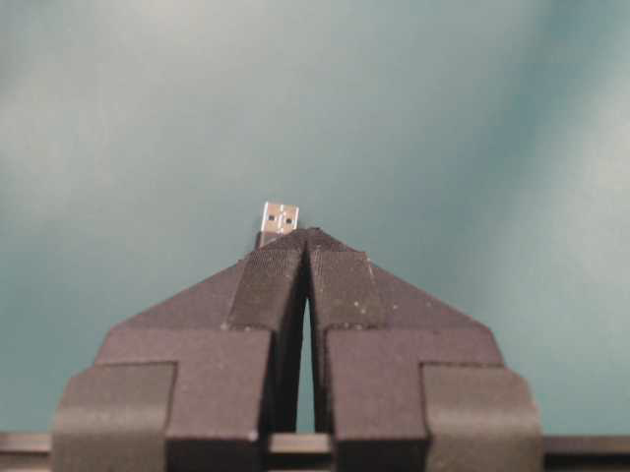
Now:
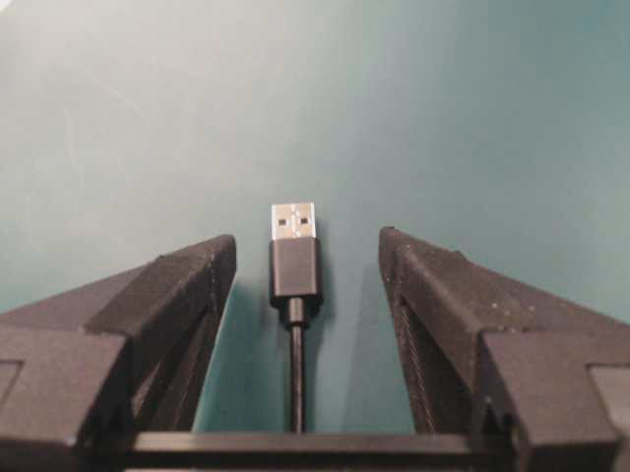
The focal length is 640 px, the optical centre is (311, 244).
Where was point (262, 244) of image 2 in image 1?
moved
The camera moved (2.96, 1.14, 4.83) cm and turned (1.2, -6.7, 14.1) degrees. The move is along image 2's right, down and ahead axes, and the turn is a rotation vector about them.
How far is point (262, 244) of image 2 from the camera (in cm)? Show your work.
Same point in image 1: it moved, so can't triangulate
Estimated depth: about 17.2 cm
